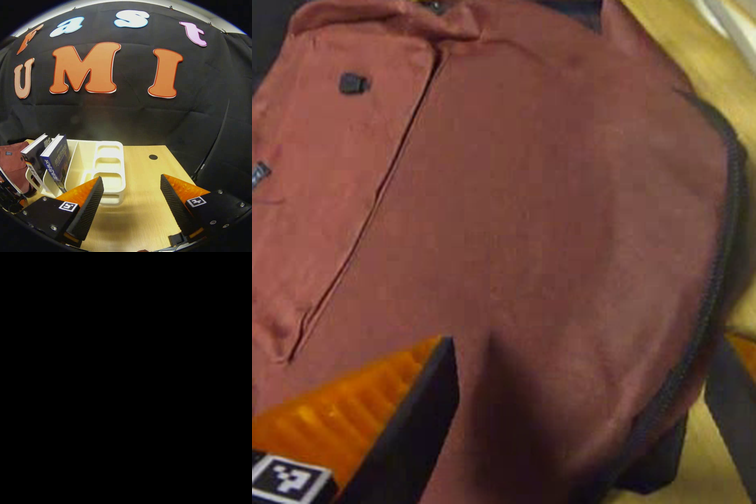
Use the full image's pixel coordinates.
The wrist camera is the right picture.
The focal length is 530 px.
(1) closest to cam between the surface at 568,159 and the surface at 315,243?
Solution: The surface at 568,159 is closest.
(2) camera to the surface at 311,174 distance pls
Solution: I'd say 0.288m.
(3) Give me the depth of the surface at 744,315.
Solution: 0.186m.
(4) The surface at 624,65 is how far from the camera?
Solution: Around 0.195m.
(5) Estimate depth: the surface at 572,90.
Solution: Around 0.203m.
